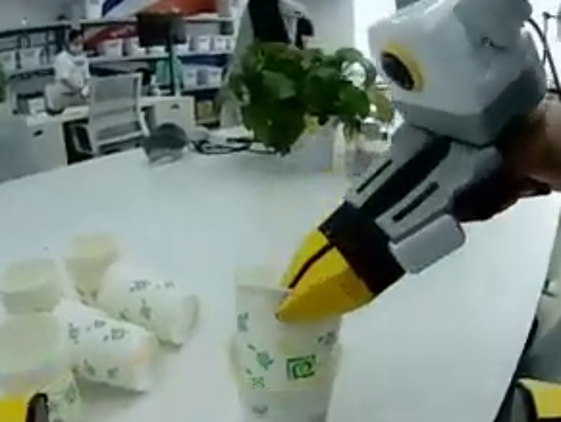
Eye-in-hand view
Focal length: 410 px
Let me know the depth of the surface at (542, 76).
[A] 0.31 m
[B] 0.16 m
B
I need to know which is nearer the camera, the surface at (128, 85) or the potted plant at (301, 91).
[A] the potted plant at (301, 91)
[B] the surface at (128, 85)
A
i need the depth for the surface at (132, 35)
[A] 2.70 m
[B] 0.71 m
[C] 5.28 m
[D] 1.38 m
C
